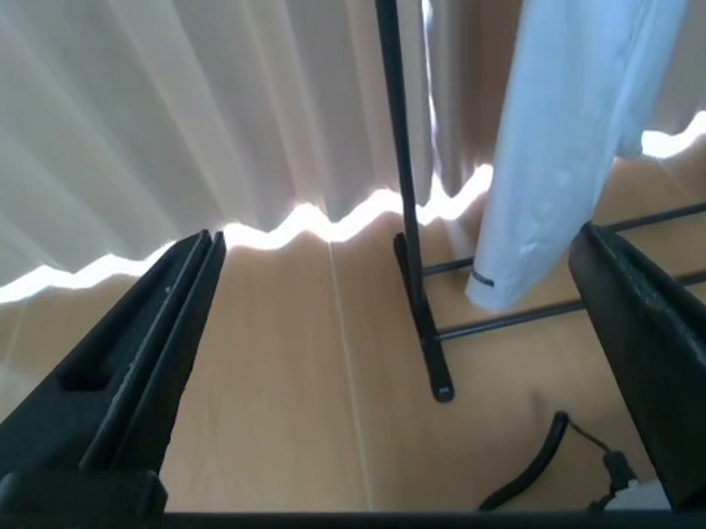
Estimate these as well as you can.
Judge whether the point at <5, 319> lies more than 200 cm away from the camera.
no

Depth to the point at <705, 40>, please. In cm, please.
95.1 cm

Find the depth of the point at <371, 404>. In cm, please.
92.0 cm

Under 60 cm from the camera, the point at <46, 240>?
no

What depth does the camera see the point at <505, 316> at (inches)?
37.6 in

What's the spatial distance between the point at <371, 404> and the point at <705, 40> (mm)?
988 mm

